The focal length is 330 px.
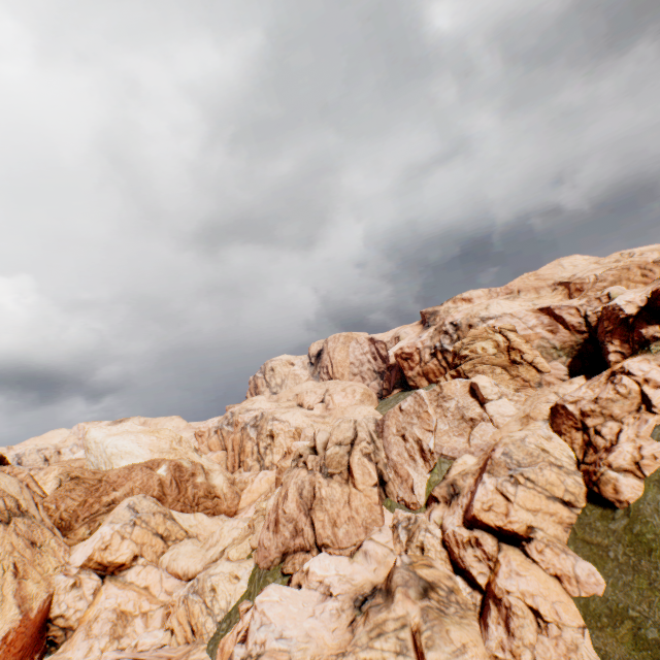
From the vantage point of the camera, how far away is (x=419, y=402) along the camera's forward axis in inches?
1094

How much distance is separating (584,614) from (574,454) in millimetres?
8489

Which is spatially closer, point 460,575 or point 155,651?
point 460,575

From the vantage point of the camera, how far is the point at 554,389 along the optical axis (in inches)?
963

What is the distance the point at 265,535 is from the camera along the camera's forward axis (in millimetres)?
27453

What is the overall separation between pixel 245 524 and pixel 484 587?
28.0m

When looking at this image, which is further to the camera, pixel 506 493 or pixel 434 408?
pixel 434 408

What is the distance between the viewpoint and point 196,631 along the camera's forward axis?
25.1m

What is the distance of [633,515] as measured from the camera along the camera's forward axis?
15.2m

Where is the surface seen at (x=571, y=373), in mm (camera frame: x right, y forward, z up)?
(19259, 26281, -3490)

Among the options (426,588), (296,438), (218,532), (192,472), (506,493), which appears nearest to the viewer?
(426,588)

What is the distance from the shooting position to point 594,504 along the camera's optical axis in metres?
16.9

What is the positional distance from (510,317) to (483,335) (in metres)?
3.53

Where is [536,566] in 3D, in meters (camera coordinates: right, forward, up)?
(10.17, 16.23, -11.64)

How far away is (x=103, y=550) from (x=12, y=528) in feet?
27.0

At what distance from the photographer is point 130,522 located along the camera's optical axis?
36.9 metres

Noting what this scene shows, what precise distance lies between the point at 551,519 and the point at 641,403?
8.35 m

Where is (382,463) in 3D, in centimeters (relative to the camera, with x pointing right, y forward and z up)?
(431, 2728, -1104)

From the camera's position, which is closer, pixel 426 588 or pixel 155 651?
pixel 426 588

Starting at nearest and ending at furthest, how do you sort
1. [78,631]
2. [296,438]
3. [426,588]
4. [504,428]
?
1. [426,588]
2. [504,428]
3. [78,631]
4. [296,438]

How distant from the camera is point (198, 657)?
22.9 metres

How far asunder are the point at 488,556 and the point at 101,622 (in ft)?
109

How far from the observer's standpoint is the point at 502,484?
60.8ft
